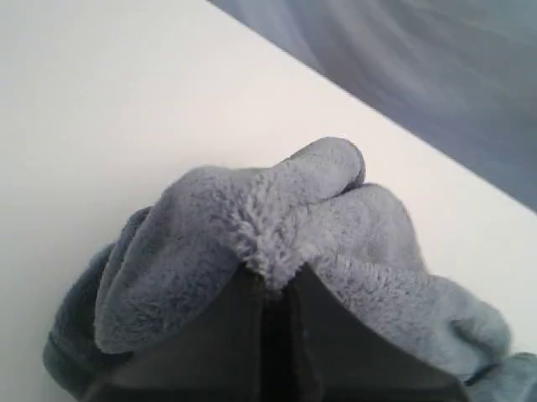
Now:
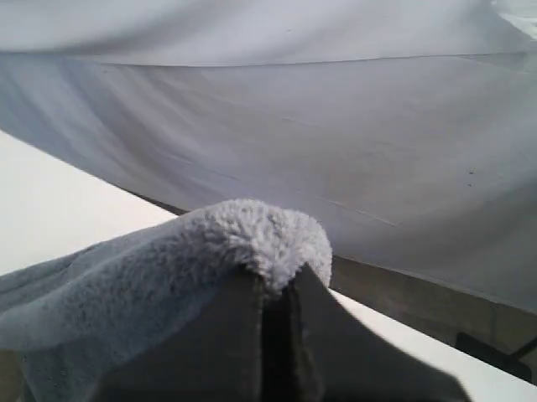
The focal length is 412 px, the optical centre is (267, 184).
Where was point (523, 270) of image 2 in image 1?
out of view
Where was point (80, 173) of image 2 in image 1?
[340, 93]
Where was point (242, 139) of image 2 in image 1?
[486, 84]
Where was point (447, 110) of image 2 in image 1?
out of view
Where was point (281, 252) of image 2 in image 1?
moved
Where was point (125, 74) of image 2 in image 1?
out of view
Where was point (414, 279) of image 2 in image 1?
out of view
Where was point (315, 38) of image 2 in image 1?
out of view
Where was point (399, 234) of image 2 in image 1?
out of view
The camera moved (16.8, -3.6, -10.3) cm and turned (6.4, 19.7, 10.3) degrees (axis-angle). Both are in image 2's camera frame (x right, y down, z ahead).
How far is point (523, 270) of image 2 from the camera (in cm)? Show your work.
In image 1: out of view, so can't triangulate
Estimated depth ≈ 114.2 cm
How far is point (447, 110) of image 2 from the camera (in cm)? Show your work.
In image 1: out of view, so can't triangulate
Estimated depth ≈ 88.8 cm
